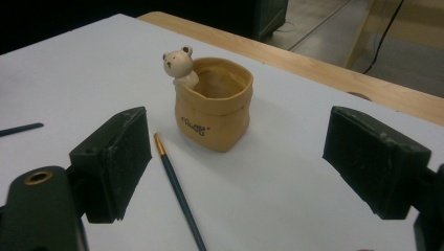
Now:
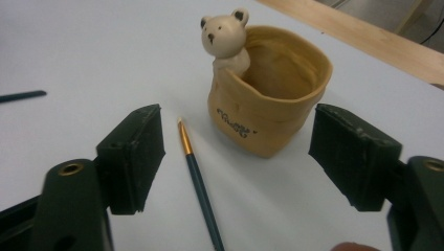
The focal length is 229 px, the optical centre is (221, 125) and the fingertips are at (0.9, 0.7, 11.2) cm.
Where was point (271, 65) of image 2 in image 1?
[219, 84]
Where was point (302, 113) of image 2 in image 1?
[237, 107]
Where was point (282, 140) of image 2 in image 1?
[231, 134]
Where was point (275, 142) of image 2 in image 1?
[227, 135]
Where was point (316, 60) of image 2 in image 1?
[245, 74]
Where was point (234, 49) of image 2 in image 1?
[185, 70]
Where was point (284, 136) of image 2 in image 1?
[231, 129]
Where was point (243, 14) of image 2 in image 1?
[188, 48]
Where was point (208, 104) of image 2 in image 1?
[175, 116]
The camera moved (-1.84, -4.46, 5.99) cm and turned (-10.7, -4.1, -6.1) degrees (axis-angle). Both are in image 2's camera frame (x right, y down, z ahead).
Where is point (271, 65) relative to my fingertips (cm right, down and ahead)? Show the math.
In image 1: (219, 84)
Lens distortion: small
Without the rotation = (219, 84) rotated by (10.7, 4.1, 6.1) degrees = (243, 39)
Disparity in x = 243 - 271 = -28 px
Pixels from centre = 243 - 221 = 22 px
Depth = (focal length × move right - pixels from centre × move ahead) / disparity = (229 × (-1.84) - 22 × 5.99) / (-28) = (-421.36 - 131.78) / (-28) = -553.14 / (-28) = 19.8 cm
Right of the camera = (x - centre x) × depth / focal length = (271 - 221) × 19.8 / 229 = 4.3 cm
Down from the camera = (y - centre y) × depth / focal length = (65 - 125) × 19.8 / 229 = -5.2 cm
From the fingertips = (right, down, depth) - fingertips = (4.3, -5.2, 19.8) - (0.9, 0.7, 11.2) = (3.4, -5.9, 8.6) cm
Between the fingers? no
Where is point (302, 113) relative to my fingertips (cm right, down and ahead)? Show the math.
In image 1: (237, 107)
Lens distortion: small
Without the rotation = (237, 107) rotated by (10.7, 4.1, 6.1) degrees = (259, 65)
Disparity in y = 65 - 113 = -48 px
Pixels from centre = 65 - 125 = -60 px
Depth = (focal length × move down - pixels from centre × move ahead) / disparity = (229 × (-4.46) - (-60) × 5.99) / (-48) = (-1021.34 - (-359.4)) / (-48) = -661.94 / (-48) = 13.8 cm
Right of the camera = (x - centre x) × depth / focal length = (302 - 221) × 13.8 / 229 = 4.9 cm
Down from the camera = (y - centre y) × depth / focal length = (113 - 125) × 13.8 / 229 = -0.7 cm
From the fingertips = (right, down, depth) - fingertips = (4.9, -0.7, 13.8) - (0.9, 0.7, 11.2) = (4.0, -1.4, 2.6) cm
Between the fingers? no
